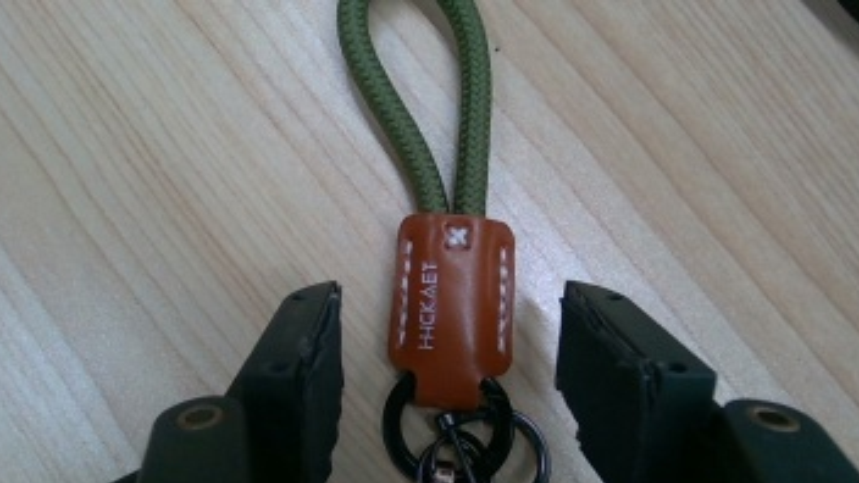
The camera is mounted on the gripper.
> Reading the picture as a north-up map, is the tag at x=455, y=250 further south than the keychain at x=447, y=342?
No
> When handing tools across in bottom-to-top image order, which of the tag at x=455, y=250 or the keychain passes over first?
The keychain
